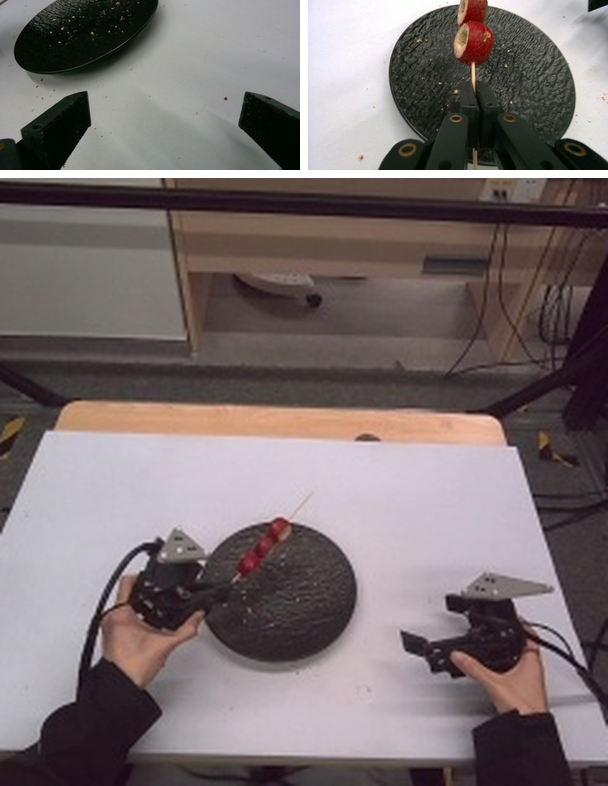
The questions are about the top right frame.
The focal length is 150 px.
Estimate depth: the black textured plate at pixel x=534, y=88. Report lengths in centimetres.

Roughly 17.9cm from the viewpoint.

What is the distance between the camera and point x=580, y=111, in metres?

Estimated at 0.185m.

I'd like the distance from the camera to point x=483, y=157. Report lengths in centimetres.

Its depth is about 12.0cm.

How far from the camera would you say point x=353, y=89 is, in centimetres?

Roughly 16.6cm from the viewpoint.

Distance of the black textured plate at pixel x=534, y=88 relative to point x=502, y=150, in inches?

I'd say 5.2in.

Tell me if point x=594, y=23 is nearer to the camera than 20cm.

no

